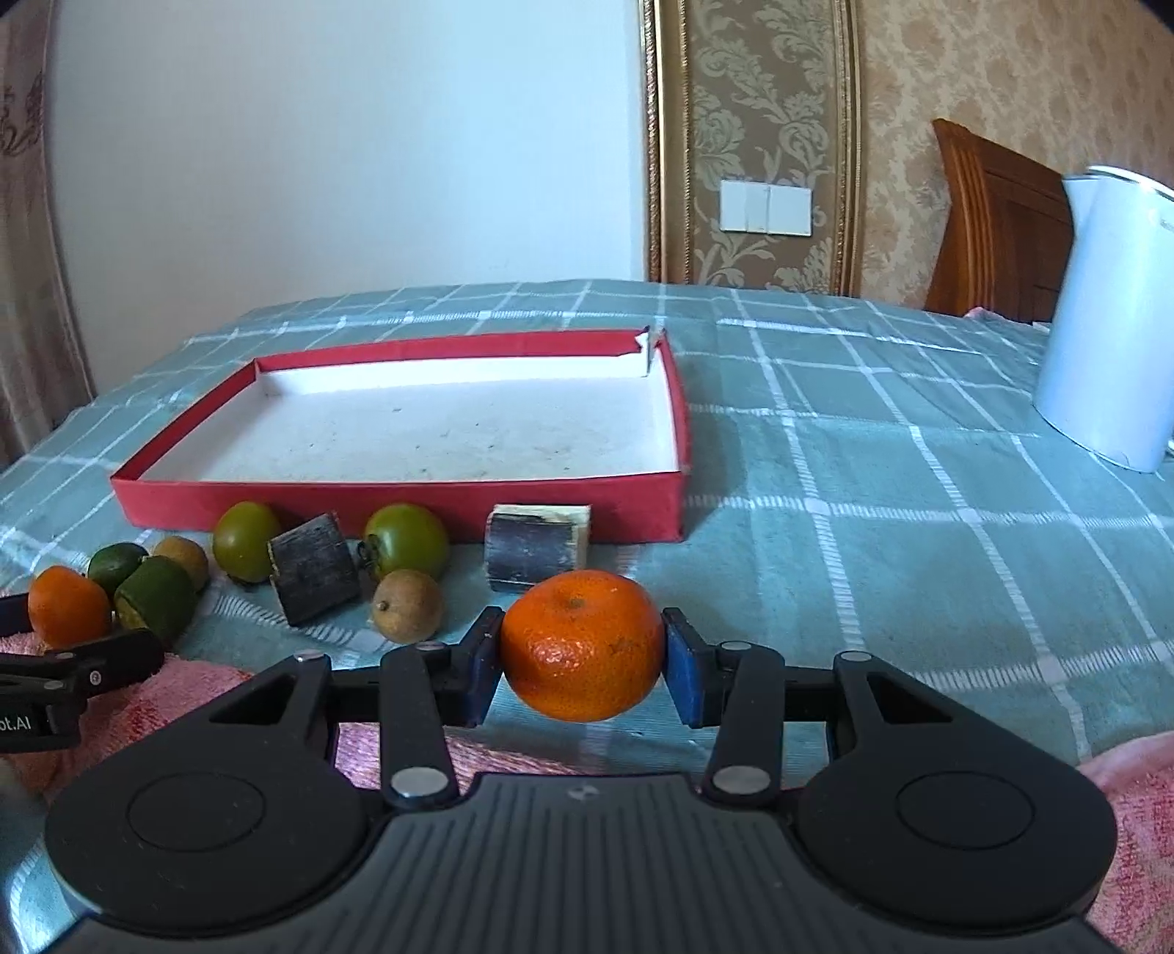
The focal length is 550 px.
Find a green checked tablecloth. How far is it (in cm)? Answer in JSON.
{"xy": [880, 470], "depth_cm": 27.7}
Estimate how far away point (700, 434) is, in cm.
31.5
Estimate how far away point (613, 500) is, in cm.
21.7
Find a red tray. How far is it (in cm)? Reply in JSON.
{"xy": [414, 493], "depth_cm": 21.5}
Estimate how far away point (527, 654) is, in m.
0.118
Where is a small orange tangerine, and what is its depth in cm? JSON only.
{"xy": [582, 644], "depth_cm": 11.6}
